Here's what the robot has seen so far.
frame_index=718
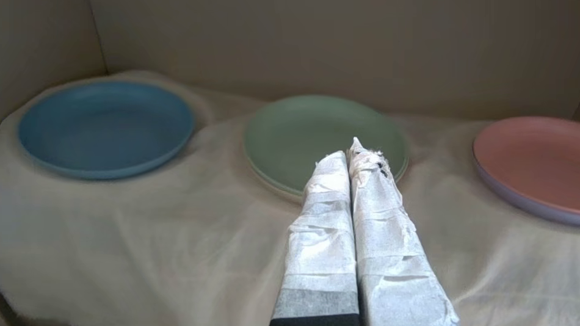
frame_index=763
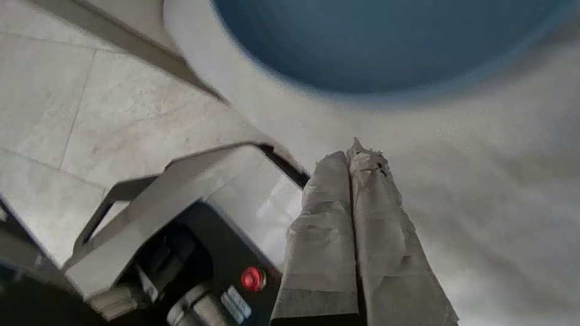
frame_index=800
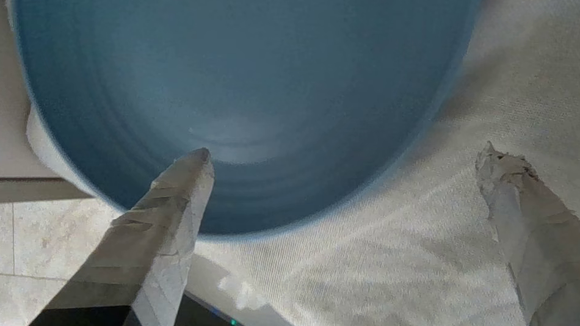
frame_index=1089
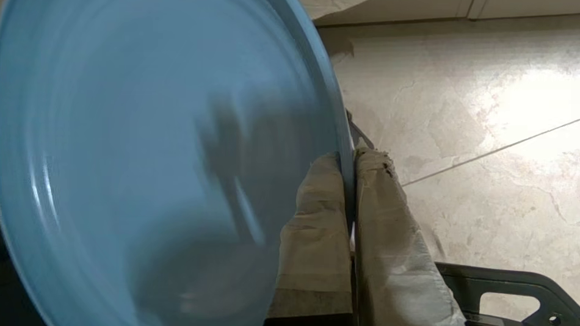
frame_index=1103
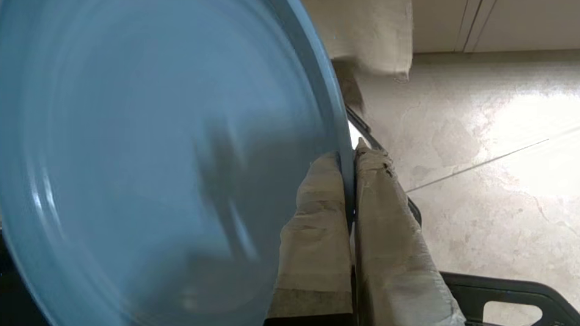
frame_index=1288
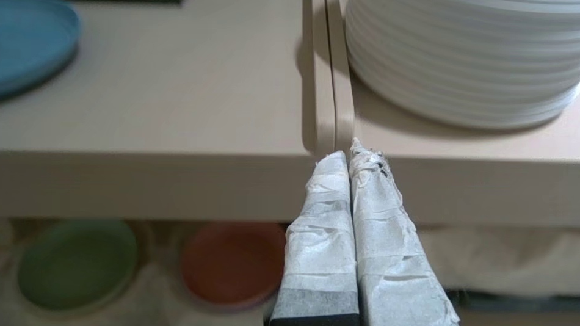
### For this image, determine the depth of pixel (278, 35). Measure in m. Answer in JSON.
{"result_m": 0.445}

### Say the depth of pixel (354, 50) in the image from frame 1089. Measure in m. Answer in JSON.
{"result_m": 0.682}

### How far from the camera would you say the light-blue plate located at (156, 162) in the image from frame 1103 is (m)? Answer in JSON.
{"result_m": 0.185}

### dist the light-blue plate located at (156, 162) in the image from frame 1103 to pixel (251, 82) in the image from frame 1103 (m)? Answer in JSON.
{"result_m": 0.064}

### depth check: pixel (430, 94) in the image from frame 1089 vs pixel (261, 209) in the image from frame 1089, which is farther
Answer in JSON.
{"result": "pixel (430, 94) in the image from frame 1089"}

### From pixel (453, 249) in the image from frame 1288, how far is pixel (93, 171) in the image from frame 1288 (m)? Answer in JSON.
{"result_m": 0.493}

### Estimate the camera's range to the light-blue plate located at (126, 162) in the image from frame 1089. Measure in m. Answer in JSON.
{"result_m": 0.186}

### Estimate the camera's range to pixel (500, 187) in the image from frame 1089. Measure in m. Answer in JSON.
{"result_m": 0.622}

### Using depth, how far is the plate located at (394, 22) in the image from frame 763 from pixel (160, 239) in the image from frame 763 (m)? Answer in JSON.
{"result_m": 0.490}

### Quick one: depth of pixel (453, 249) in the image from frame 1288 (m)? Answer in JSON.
{"result_m": 0.575}

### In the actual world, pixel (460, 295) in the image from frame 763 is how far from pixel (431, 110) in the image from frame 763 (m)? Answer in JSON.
{"result_m": 0.083}

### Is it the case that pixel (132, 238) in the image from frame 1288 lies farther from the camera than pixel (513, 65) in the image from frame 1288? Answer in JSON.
{"result": true}

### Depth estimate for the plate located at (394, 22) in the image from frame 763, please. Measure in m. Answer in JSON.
{"result_m": 0.187}

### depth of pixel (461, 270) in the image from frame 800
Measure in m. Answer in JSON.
{"result_m": 0.133}

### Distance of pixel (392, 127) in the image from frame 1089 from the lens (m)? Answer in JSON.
{"result_m": 0.673}

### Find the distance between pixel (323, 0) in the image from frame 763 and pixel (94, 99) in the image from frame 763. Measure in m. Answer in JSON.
{"result_m": 1.023}

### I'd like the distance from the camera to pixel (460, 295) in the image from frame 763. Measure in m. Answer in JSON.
{"result_m": 0.163}

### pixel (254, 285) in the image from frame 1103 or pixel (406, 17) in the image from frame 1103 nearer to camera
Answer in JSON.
{"result": "pixel (254, 285) in the image from frame 1103"}

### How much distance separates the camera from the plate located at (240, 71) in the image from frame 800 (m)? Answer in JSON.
{"result_m": 0.169}

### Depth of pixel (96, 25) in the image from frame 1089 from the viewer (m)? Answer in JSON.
{"result_m": 0.169}

